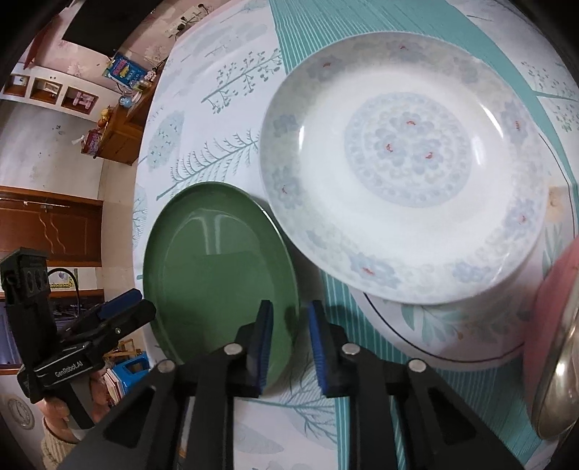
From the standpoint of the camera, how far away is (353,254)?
0.11 meters

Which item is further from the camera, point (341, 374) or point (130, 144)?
point (130, 144)

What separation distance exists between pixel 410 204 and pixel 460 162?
4.7 cm

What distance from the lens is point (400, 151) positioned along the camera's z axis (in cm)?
11.8

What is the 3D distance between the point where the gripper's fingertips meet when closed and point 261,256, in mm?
40

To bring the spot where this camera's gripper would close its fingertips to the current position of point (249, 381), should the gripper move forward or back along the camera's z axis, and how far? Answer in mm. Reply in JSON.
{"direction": "back", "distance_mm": 64}

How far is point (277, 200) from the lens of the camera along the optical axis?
119 millimetres

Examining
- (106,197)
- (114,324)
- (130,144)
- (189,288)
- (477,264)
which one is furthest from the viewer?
(106,197)

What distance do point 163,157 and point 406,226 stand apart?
10.61 inches

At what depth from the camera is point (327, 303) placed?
13.7cm

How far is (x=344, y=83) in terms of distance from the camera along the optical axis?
123mm

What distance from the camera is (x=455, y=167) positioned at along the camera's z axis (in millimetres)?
103

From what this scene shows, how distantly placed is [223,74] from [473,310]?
32.4 cm

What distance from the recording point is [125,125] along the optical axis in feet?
4.14

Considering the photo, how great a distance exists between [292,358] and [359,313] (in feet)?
0.19

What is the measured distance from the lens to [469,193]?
0.326 feet

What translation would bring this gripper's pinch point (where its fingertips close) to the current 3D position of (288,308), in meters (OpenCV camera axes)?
(-0.002, -0.002, -0.001)

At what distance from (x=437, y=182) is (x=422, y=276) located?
0.06 meters

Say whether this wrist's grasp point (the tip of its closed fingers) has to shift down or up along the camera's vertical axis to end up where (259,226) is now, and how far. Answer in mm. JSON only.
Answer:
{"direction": "up", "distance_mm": 51}

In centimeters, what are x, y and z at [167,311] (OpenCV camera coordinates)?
(-11.4, 5.7, 17.6)

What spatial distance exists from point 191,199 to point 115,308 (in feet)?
0.34

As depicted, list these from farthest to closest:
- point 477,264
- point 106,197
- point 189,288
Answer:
point 106,197, point 189,288, point 477,264

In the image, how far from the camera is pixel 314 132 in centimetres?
13.6

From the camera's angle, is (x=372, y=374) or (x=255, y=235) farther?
(x=255, y=235)

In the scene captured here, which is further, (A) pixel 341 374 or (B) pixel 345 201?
(B) pixel 345 201

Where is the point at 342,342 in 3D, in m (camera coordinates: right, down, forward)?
(0.021, 0.039, 0.085)

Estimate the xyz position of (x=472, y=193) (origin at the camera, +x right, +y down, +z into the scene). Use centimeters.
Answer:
(11.0, -3.4, 9.8)
